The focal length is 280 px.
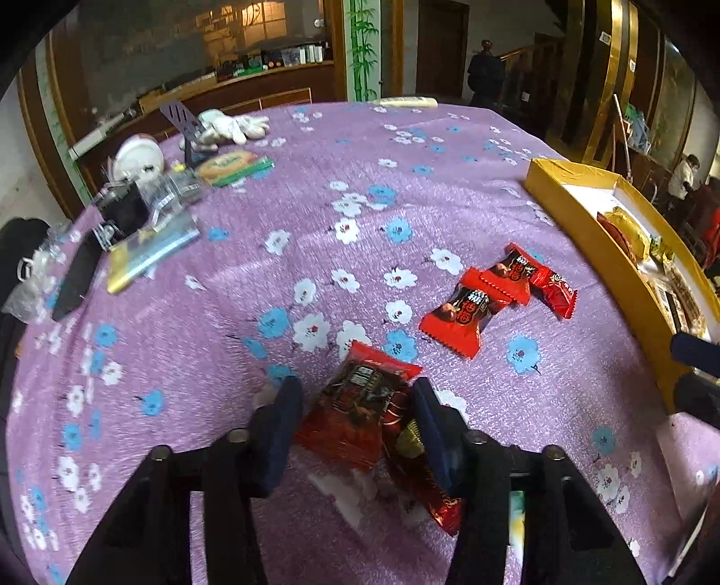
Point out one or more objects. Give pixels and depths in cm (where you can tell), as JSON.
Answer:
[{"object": "white cup", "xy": [137, 158]}, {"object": "red-and-black snack packet", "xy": [360, 405], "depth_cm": 11.1}, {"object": "phone", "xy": [77, 275]}]

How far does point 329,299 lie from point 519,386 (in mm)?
128

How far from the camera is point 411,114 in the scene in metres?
0.415

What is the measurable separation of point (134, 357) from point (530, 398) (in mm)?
259

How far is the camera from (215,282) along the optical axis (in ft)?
0.599

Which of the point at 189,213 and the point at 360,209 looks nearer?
the point at 360,209

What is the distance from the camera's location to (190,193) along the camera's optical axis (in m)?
0.241

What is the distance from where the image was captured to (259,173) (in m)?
0.281

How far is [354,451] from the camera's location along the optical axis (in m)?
0.105

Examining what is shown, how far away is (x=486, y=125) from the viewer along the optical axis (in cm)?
40.7

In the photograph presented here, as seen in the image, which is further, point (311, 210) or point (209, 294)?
point (311, 210)

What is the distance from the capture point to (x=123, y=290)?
0.604 ft

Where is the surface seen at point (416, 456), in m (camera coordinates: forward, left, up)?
(0.106, -0.026, -0.064)

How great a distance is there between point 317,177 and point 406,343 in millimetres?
207

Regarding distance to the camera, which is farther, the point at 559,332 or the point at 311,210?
the point at 311,210

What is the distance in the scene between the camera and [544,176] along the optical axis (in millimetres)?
226

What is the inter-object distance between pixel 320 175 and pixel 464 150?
0.716 feet

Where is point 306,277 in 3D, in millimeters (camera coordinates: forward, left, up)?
(182, 33, 22)
